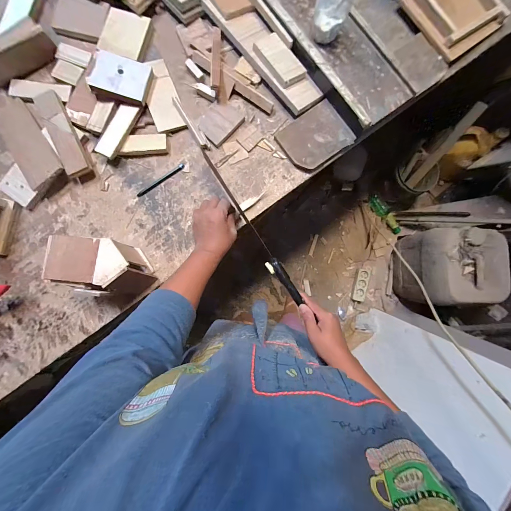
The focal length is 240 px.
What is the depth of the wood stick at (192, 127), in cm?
50.7
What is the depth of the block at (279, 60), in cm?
50.0
